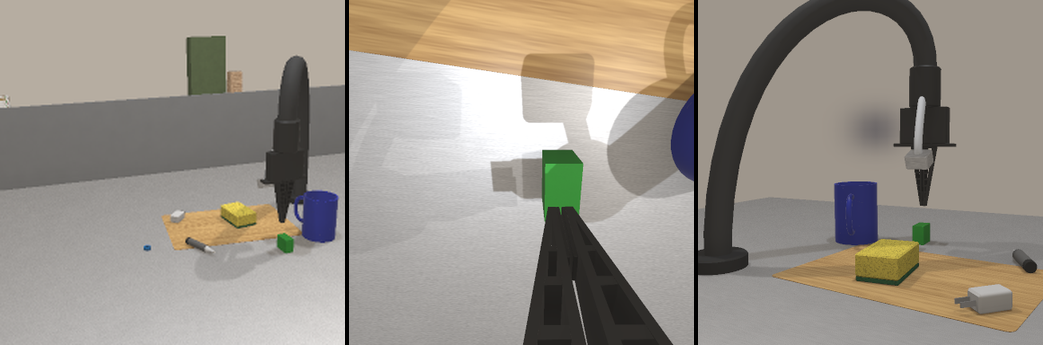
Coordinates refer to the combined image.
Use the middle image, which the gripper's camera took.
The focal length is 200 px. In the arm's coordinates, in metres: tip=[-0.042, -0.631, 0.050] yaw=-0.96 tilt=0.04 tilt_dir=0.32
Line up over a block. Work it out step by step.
Block: pixel (561, 179)
Where the gripper would land: (551, 183)
Error right in the image ~ 0.006 m
Error up in the image ~ 0.002 m
Image right, in the arm's axes = (cos(yaw), sin(yaw)) = (cos(-0.96), sin(-0.96)) = (0.574, -0.819)
Image up, in the arm's axes = (-sin(yaw), cos(yaw)) = (0.819, 0.574)
Move = error right * image right + error up * image up = 0.006 * (0.574, -0.819) + 0.002 * (0.819, 0.574) = (0.005, -0.004) m
New position = tip + move = (-0.042, -0.631) + (0.005, -0.004) = (-0.037, -0.635) m
Distance to move = sqrt(0.005**2 + (-0.004)**2) = 0.006 m
Already lined up (within 0.02 m)? 0.006 < 0.02, so yes
